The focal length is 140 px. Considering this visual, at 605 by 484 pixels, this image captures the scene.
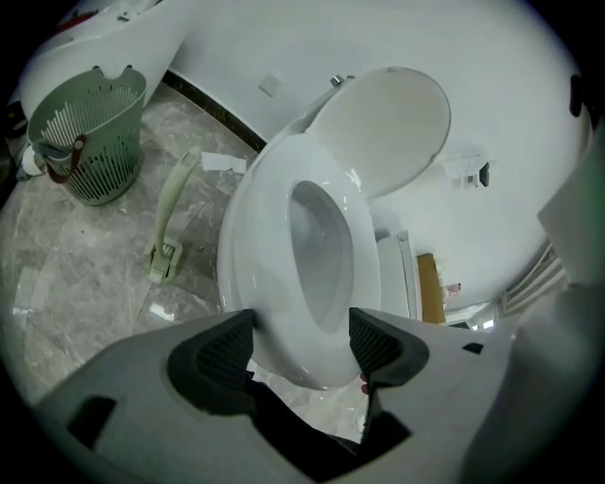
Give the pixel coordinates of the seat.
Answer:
(265, 236)

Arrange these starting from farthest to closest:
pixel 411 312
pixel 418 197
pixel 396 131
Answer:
1. pixel 418 197
2. pixel 411 312
3. pixel 396 131

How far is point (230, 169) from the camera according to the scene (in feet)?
2.072

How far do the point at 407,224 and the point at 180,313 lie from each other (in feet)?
4.798

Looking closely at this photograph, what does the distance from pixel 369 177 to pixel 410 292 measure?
68.2cm

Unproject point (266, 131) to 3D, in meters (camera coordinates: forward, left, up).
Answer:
(0.680, 0.207, 0.619)

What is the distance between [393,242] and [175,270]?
3.999 ft

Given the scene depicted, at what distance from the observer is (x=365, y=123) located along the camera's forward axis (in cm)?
30.6

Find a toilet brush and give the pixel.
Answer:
[164, 214]

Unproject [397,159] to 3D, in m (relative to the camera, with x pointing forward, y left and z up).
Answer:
(0.363, -0.296, 0.256)

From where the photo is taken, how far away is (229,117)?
0.615m

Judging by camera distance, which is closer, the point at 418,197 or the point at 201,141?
the point at 201,141

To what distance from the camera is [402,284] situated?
735 mm

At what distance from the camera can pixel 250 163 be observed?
73.5 cm

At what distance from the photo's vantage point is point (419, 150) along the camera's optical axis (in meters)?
0.327

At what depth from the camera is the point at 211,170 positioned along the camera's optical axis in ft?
1.847

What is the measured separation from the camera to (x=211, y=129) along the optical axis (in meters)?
0.593

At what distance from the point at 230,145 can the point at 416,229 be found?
4.790 feet

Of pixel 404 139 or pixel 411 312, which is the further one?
pixel 411 312
